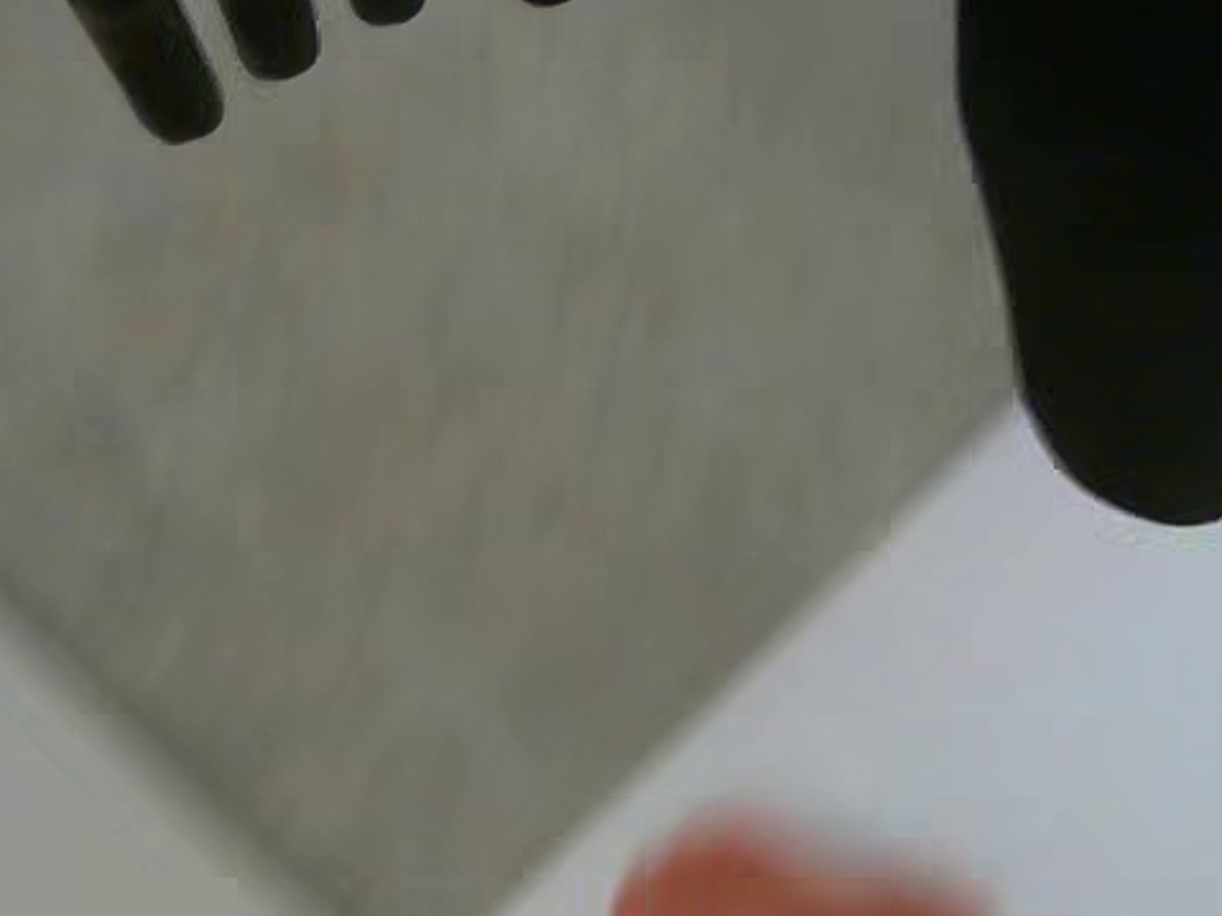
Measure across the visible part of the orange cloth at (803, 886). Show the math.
True size ~ 12.8 cm
Edge pixels: (621, 886), (968, 886)
Size in the image = 968 - 621 = 347 px
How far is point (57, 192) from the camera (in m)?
0.558
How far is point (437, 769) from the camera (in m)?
0.608
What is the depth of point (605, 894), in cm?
52.1
